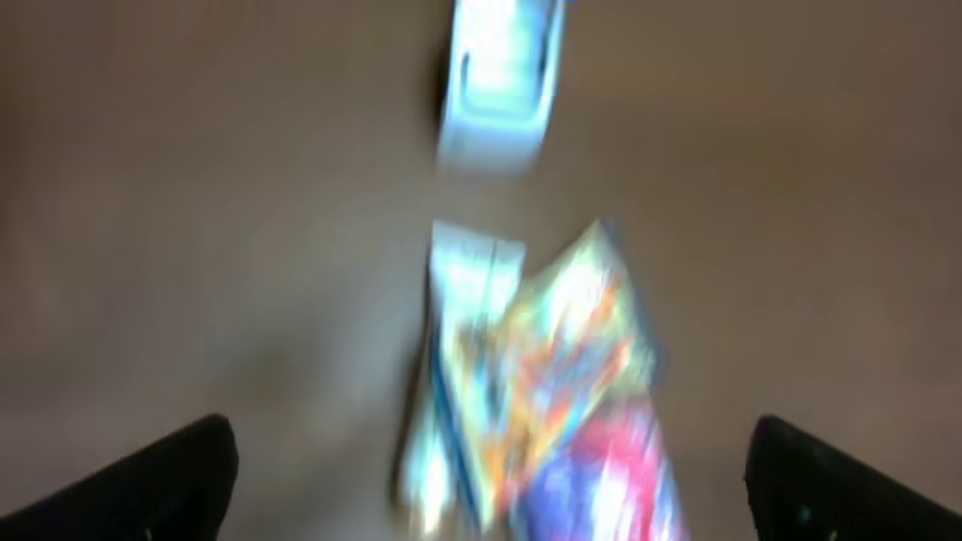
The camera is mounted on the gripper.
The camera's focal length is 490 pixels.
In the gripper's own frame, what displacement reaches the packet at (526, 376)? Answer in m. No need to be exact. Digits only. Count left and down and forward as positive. (-0.03, 0.15, 0.22)
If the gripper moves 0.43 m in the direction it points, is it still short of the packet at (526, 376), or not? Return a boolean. False
